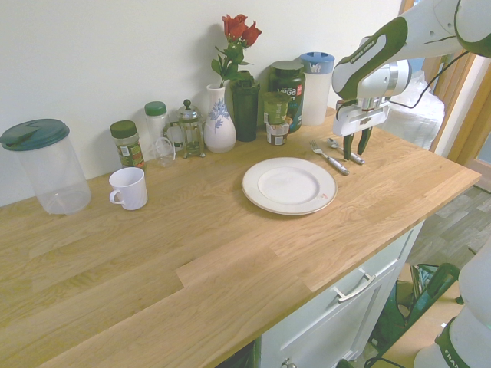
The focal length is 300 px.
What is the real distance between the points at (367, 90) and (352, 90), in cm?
3.9
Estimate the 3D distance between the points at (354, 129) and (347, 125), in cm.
3.6
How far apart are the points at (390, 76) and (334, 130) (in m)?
0.211
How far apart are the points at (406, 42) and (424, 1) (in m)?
0.063
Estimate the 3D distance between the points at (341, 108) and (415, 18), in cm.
32.1
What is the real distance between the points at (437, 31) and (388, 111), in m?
0.435
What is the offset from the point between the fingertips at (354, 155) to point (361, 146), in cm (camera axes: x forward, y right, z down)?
-0.2, 2.3, -2.9
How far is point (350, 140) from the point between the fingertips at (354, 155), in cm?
8.2
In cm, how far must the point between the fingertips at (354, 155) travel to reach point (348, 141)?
8.4
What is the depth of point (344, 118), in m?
0.825
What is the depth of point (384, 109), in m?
0.893
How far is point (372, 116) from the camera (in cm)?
88.1
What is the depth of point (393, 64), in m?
0.685
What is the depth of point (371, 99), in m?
0.809
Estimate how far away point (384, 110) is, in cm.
89.7
